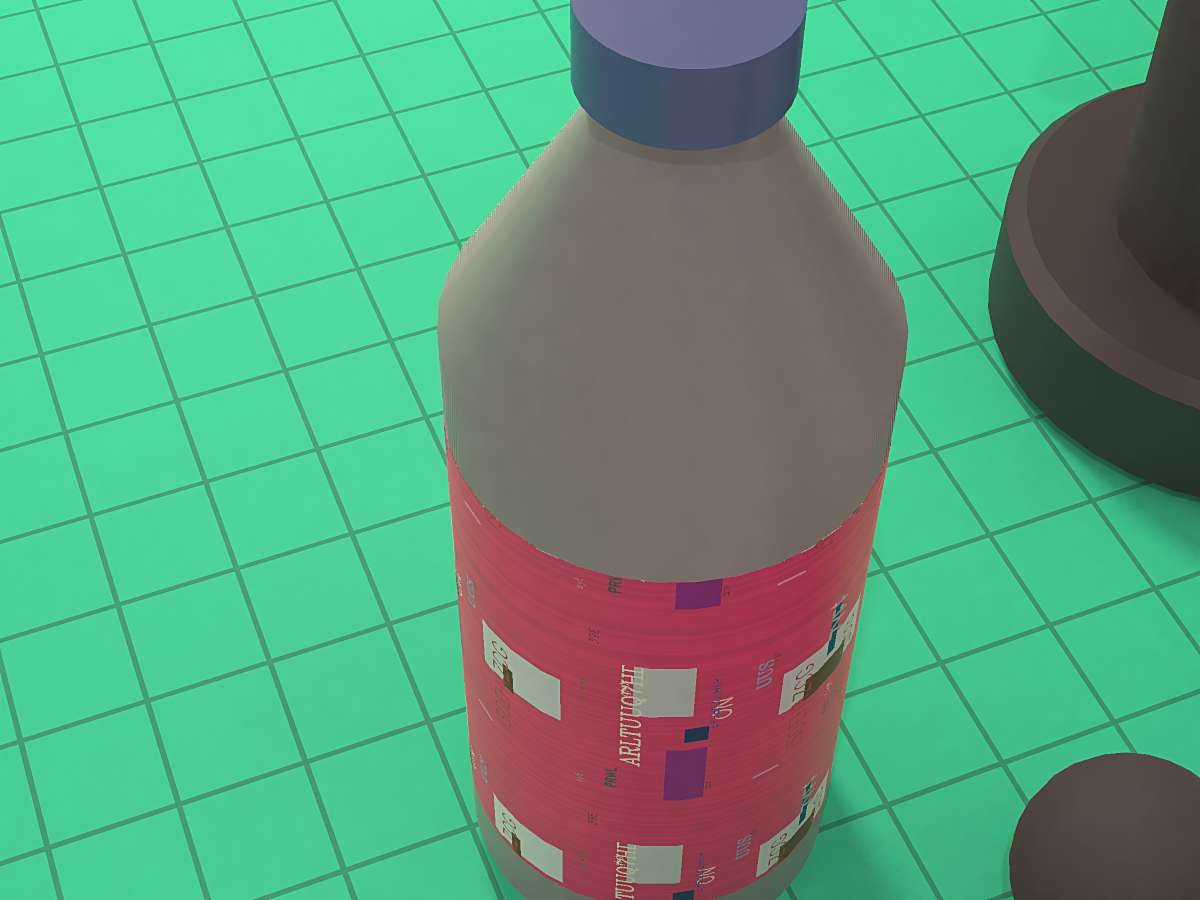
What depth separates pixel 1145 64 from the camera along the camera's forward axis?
546mm

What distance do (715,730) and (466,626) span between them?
0.05 metres

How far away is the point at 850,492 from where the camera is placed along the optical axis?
0.29 meters

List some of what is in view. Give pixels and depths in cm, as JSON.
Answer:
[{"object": "bottle", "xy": [665, 466], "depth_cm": 27.3}]

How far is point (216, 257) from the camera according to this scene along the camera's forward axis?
49.5 cm

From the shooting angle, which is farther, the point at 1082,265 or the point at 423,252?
the point at 423,252

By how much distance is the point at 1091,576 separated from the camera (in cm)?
43.4

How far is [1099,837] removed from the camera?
1.142ft

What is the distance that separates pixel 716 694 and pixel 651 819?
1.52 inches

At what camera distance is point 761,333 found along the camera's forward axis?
0.883ft

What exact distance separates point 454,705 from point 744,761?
0.10 metres

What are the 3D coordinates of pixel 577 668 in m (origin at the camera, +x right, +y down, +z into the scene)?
(-0.004, 0.034, 0.312)

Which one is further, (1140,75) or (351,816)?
(1140,75)

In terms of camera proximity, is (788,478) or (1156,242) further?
(1156,242)

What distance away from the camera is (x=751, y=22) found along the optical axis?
9.80 inches

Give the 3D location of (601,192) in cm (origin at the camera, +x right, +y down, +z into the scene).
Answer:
(0.0, -3.4, 26.4)

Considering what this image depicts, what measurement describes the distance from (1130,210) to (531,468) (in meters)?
0.21

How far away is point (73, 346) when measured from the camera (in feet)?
1.56
